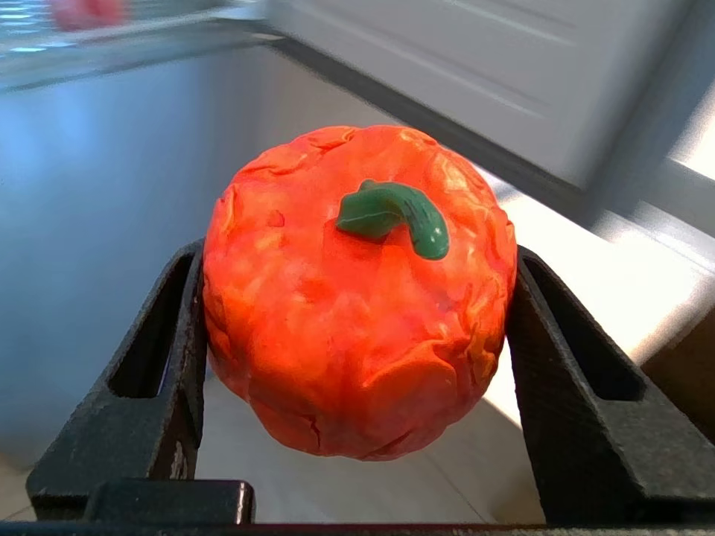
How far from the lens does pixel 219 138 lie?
29.83 inches

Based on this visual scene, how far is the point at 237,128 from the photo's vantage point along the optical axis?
2.526 feet

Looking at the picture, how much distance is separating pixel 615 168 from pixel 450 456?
87.6 cm

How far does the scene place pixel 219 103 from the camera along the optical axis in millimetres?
711

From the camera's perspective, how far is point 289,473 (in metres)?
1.028

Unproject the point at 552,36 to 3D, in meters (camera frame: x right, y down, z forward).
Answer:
(0.138, -0.166, 0.354)

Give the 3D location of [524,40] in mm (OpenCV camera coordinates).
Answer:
(124, -170, 368)

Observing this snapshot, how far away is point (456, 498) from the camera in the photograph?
40.40 inches

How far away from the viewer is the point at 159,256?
0.808m

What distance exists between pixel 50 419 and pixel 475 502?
0.871 meters

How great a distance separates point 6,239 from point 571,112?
700mm

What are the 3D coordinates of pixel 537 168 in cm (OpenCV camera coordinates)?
(14.8, -8.3, 41.3)

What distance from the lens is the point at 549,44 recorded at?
1.172 ft

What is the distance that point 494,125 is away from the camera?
422 mm

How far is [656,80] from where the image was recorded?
323 millimetres

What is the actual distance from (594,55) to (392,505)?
924 mm

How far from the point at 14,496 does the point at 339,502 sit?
0.651 m
